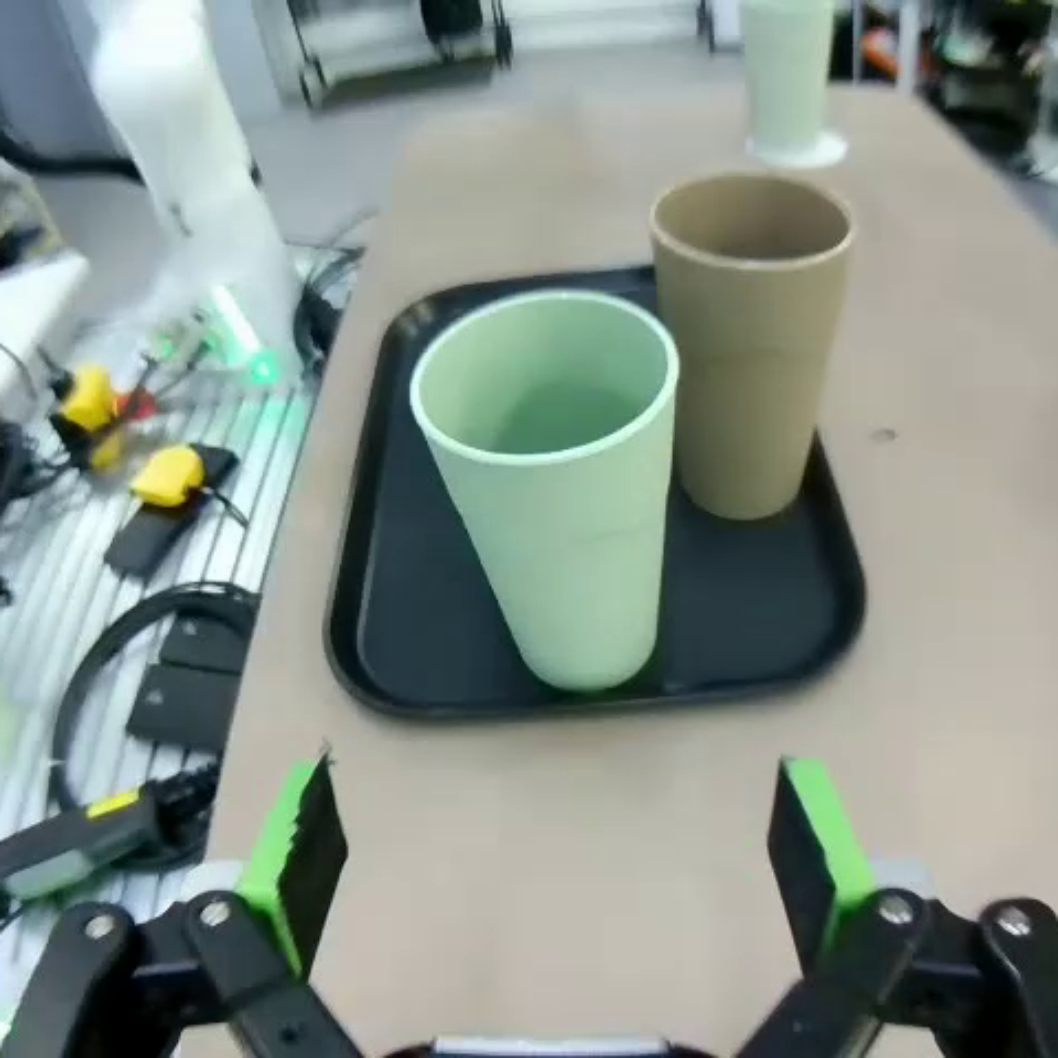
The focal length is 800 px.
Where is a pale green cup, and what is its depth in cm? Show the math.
Pixel: (545, 391)
Edge pixels: (443, 480), (667, 498)
Size in the image = √((667 − 443)² + (498 − 480)²) = 225 px
True size ≈ 7.7 cm
Depth = focal length × true size ÷ size in the image = 800 × 7.7 ÷ 225 = 27.4 cm
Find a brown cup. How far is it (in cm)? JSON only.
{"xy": [746, 450], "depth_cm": 35.8}
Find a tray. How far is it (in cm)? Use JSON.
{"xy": [761, 596], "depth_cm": 37.1}
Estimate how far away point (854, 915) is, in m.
0.091
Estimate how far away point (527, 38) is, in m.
3.485
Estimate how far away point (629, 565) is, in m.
0.283
